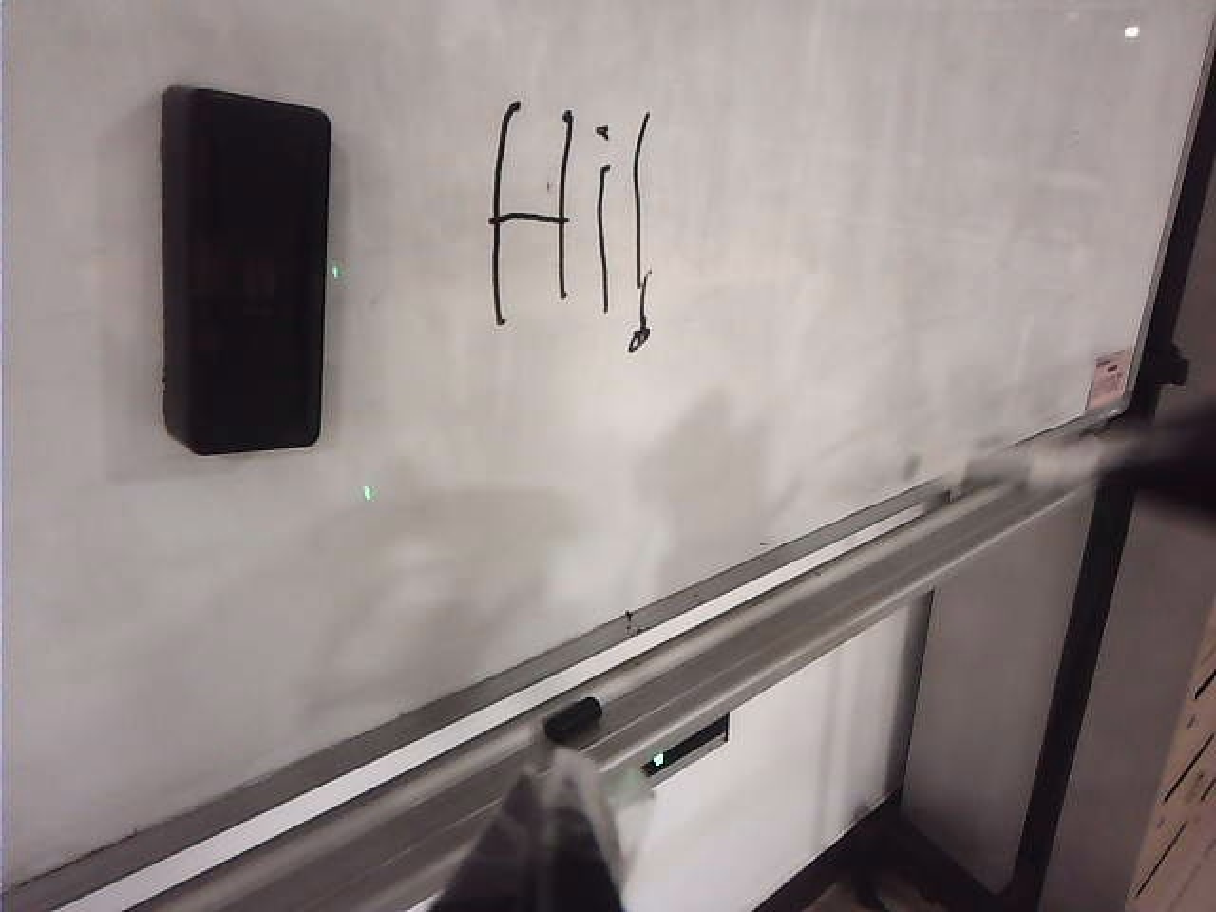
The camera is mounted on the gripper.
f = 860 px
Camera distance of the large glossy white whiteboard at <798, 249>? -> The large glossy white whiteboard at <798, 249> sits about 54.5cm away.
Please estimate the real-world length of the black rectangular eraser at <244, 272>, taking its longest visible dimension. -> My estimate is 12.5cm.
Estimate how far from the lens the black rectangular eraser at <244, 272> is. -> That's 30.5cm.
